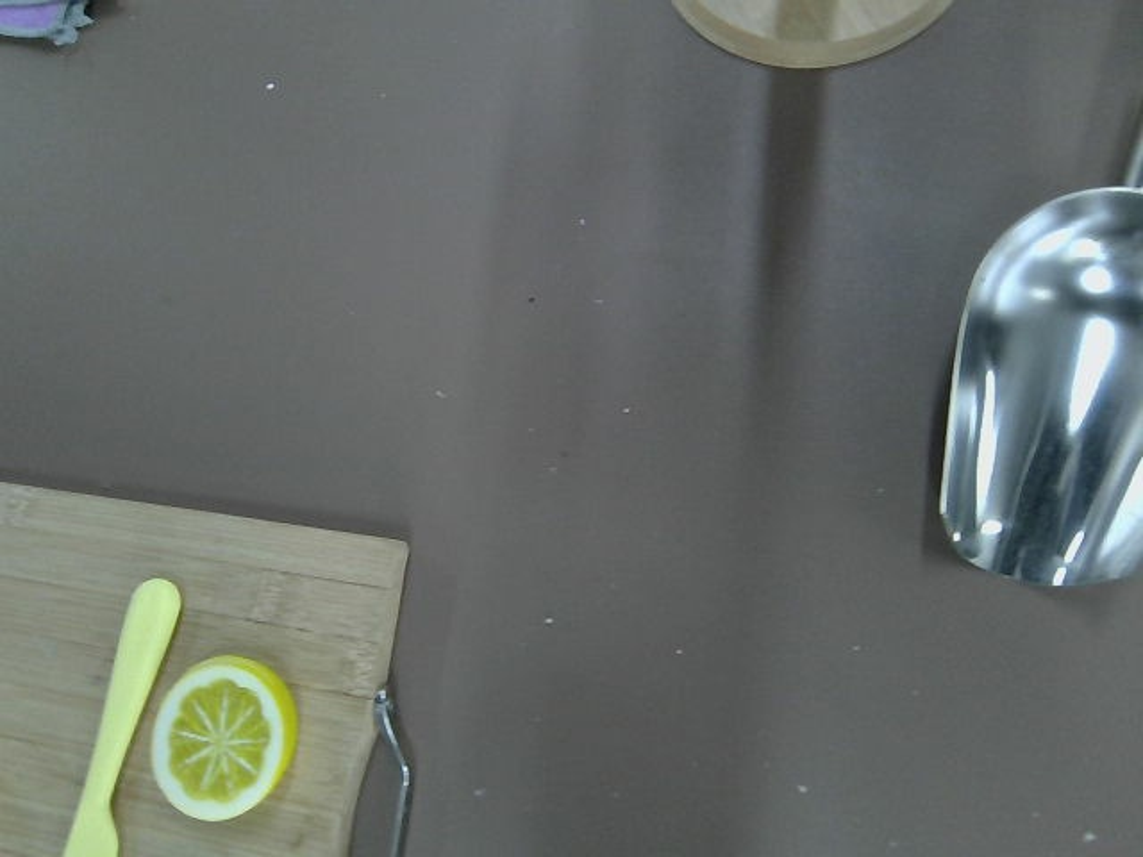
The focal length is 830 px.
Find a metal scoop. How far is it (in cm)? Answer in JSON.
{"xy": [1042, 486], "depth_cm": 31.0}
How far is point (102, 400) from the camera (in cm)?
40.6
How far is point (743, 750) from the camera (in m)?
0.330
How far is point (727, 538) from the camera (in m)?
0.346
